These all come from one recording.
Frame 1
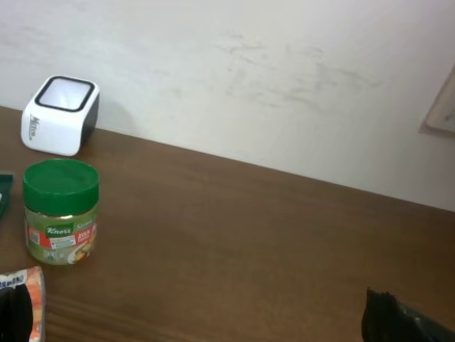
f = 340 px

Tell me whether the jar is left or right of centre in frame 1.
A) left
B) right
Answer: A)
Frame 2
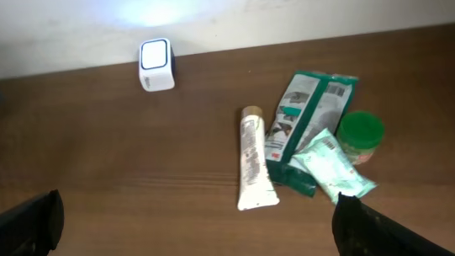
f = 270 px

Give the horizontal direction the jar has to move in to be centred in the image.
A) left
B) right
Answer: A)
